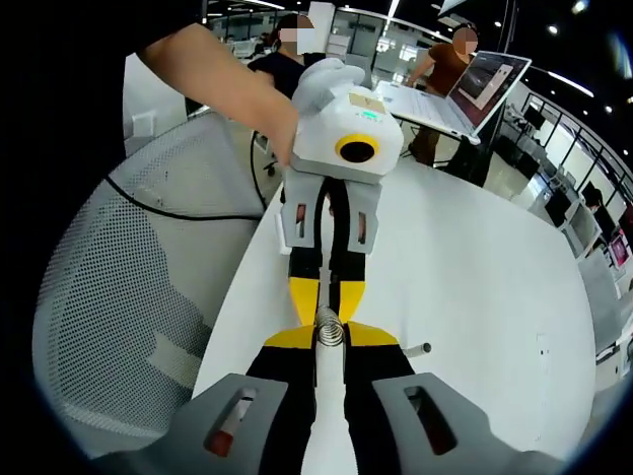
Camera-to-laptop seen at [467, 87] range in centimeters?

37.8 cm

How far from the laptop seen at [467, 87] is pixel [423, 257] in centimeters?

51.9 cm

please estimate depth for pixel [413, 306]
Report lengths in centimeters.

26.2 cm

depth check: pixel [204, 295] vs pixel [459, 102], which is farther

pixel [459, 102]

